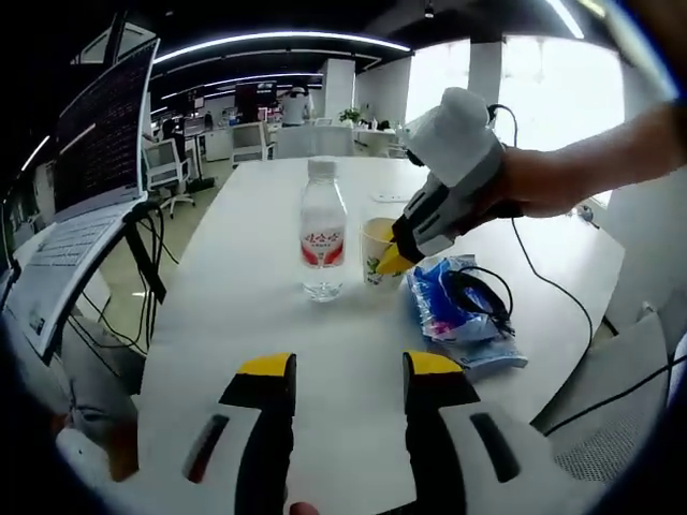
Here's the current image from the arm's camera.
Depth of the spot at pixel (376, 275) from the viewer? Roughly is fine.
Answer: About 0.27 meters.
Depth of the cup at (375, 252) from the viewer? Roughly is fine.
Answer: About 0.26 meters.
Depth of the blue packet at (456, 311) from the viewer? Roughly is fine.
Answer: About 0.24 meters.
